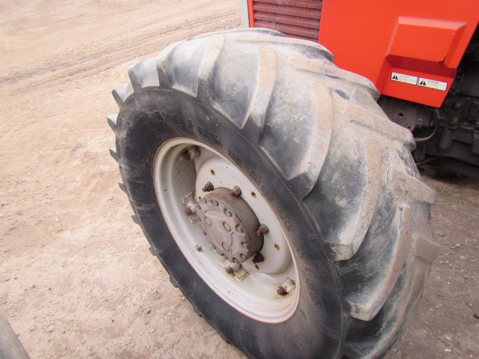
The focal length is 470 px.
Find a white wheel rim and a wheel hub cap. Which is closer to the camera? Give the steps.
White wheel rim: pixel (193, 238), depth: about 169.9 cm
Wheel hub cap: pixel (229, 225), depth: about 143.7 cm
Depths: 143.7 < 169.9
Closer to the camera: wheel hub cap
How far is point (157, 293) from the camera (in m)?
1.883
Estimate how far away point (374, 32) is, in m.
1.506
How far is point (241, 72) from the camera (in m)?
1.142
